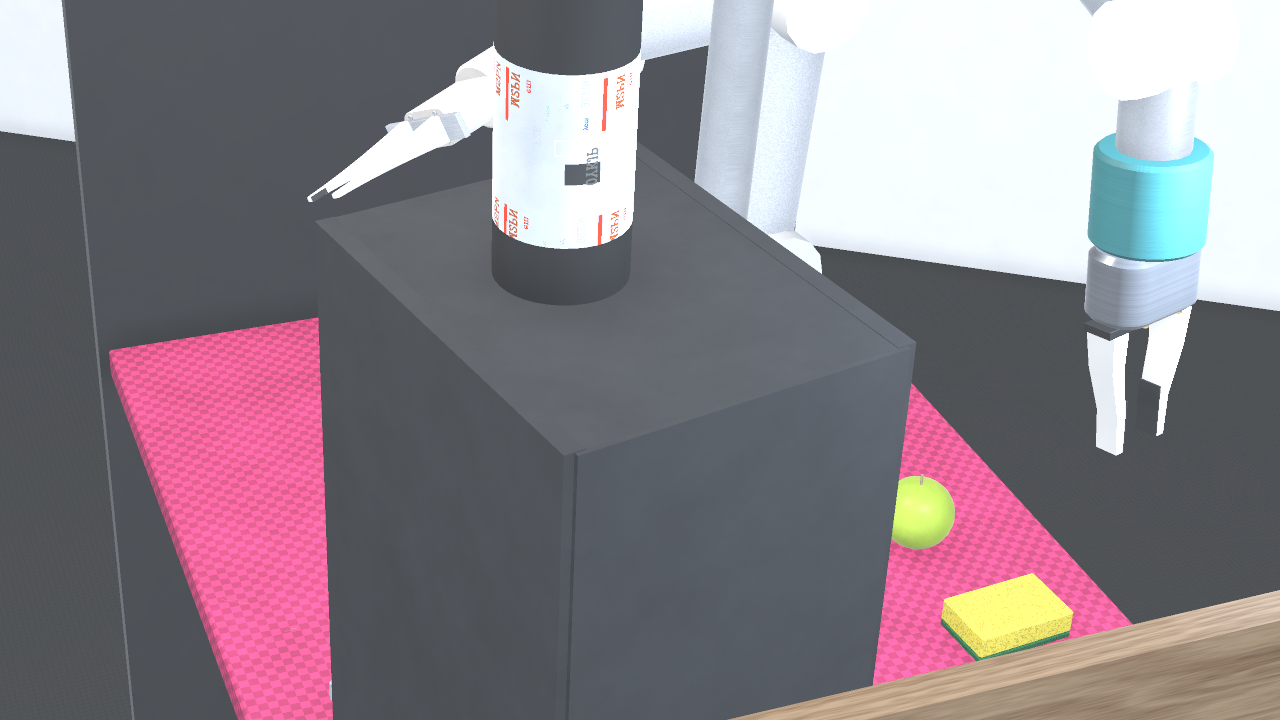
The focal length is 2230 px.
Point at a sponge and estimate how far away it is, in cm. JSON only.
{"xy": [1006, 617], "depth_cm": 188.4}
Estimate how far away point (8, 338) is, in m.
4.03
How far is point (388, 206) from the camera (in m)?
1.48
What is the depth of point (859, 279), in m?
4.36
